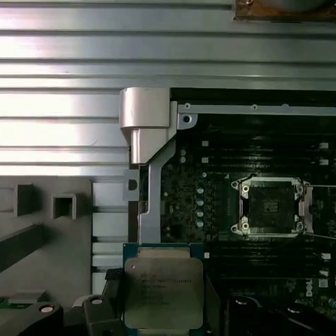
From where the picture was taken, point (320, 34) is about 40.0 cm away.
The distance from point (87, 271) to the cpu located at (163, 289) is 23.9 cm.
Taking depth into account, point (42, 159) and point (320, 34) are 41.7 cm apart.
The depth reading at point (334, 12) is 39.2 cm.
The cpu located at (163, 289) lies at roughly 14.8 cm from the camera.
